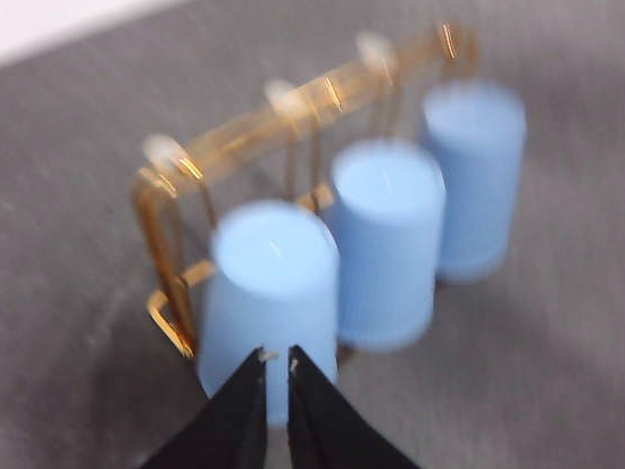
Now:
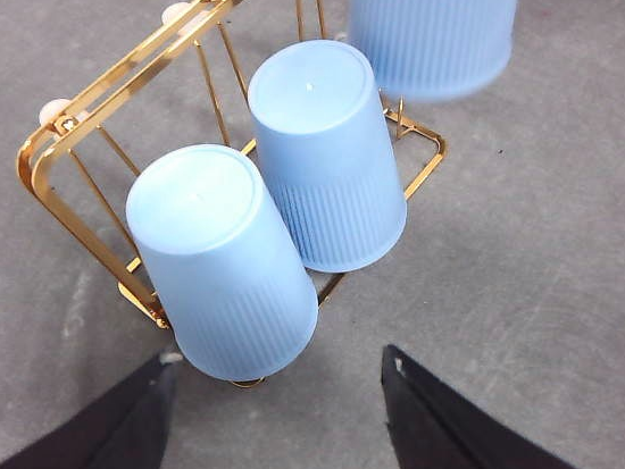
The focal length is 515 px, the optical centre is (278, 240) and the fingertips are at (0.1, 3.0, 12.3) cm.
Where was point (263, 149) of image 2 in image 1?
[335, 223]
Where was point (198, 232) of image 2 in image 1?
[274, 279]
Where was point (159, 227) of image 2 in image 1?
[243, 267]
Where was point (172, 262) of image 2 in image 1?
[246, 299]
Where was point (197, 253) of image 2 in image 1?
[268, 296]
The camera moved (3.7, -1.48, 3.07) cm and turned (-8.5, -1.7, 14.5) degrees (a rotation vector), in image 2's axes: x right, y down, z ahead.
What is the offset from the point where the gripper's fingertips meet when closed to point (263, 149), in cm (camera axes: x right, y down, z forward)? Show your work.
Same point in image 1: (335, 223)
Lens distortion: small
Corrected for the turn = (335, 223) rotated by (8.5, 1.7, -14.5) degrees = (336, 130)
Disparity in x = 336 − 263 = 73 px
Pixels from centre = 336 − 278 = 58 px
Depth = (focal length × move right − pixels from centre × move ahead) / disparity = (515 × 3.7 − 58 × 3.07) / 73 = (1905.5 − 178.06) / 73 = 1727.44 / 73 = 23.7 cm
Right of the camera = (x − centre x) × depth / focal length = (263 − 278) × 23.7 / 515 = -0.7 cm
Down from the camera = (y − centre y) × depth / focal length = (149 − 240) × 23.7 / 515 = -4.2 cm
Offset = (right, down, depth) − fingertips = (-0.7, -4.2, 23.7) − (0.1, 3.0, 12.3) = (-0.8, -7.2, 11.4) cm
Between the fingers? no
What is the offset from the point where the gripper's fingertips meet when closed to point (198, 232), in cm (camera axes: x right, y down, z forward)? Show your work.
Same point in image 1: (274, 279)
Lens distortion: small
Corrected for the turn = (274, 279) rotated by (8.5, 1.7, -14.5) degrees = (289, 201)
Disparity in x = 289 − 198 = 91 px
Pixels from centre = 289 − 278 = 11 px
Depth = (focal length × move right − pixels from centre × move ahead) / disparity = (515 × 3.7 − 11 × 3.07) / 91 = (1905.5 − 33.77) / 91 = 1871.73 / 91 = 20.6 cm
Right of the camera = (x − centre x) × depth / focal length = (198 − 278) × 20.6 / 515 = -3.2 cm
Down from the camera = (y − centre y) × depth / focal length = (232 − 240) × 20.6 / 515 = -0.3 cm
Offset = (right, down, depth) − fingertips = (-3.2, -0.3, 20.6) − (0.1, 3.0, 12.3) = (-3.3, -3.3, 8.3) cm
Between the fingers? no
